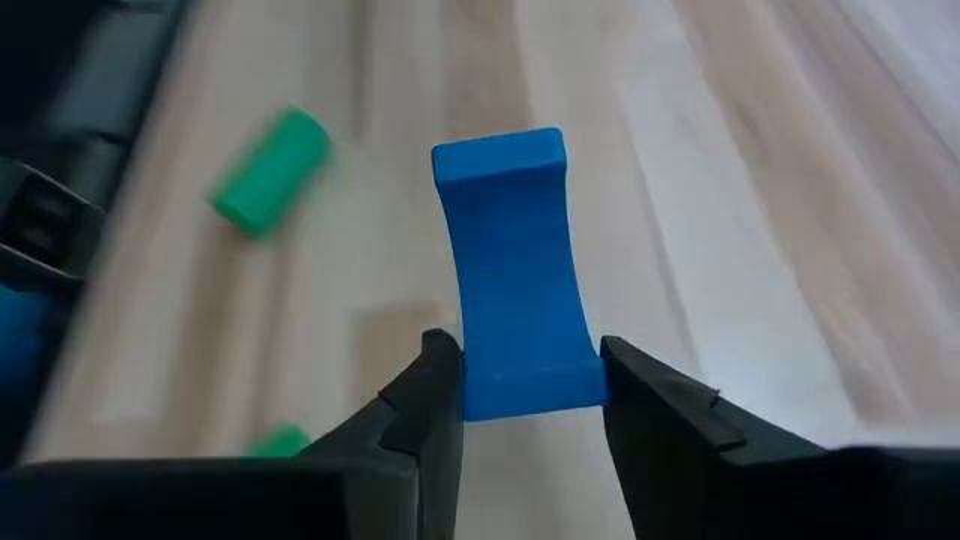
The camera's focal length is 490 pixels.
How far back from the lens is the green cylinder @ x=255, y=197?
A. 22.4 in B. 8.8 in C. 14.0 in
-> B
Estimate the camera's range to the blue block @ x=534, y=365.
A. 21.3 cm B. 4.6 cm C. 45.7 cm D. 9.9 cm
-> D
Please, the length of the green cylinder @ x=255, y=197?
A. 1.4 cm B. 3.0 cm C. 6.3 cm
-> C
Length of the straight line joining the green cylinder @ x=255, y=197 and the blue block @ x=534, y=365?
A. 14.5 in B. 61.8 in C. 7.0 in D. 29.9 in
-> C
